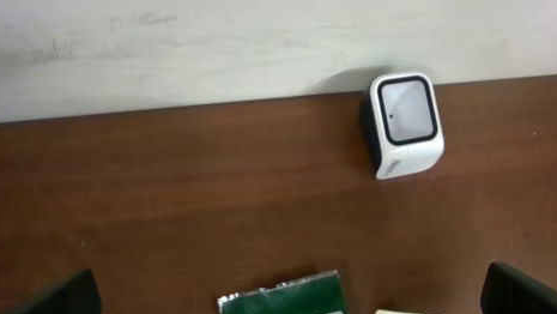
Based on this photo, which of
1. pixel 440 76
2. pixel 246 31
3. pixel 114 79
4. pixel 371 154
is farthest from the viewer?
pixel 440 76

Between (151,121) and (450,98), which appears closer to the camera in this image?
(151,121)

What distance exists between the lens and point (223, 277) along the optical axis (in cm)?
46.9

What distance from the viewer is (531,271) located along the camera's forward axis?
1.650ft

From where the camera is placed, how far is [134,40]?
41.4 cm

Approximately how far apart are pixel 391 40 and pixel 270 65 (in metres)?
0.155

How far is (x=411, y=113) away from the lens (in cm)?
49.2

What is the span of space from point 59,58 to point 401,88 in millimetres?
400

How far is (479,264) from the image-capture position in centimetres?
50.1

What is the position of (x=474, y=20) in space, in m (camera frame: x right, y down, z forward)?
(0.243, -0.168, 0.466)

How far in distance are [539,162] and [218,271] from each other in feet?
1.622

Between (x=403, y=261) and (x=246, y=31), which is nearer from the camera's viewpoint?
(x=246, y=31)

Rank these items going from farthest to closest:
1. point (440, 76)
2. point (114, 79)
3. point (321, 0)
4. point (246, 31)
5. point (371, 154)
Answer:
point (440, 76)
point (371, 154)
point (114, 79)
point (246, 31)
point (321, 0)

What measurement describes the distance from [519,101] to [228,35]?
482 millimetres

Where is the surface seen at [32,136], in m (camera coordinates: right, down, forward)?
(-0.319, -0.027, 0.515)

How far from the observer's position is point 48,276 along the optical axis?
454mm

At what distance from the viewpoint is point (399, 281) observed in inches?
19.06

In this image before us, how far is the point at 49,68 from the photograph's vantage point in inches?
17.18

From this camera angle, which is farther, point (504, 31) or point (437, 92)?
point (437, 92)

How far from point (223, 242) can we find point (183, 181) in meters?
0.095

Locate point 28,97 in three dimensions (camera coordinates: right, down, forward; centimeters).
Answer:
(-30.3, -7.2, 48.0)

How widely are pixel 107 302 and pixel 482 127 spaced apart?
1.853 feet

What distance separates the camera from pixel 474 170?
55.4 centimetres
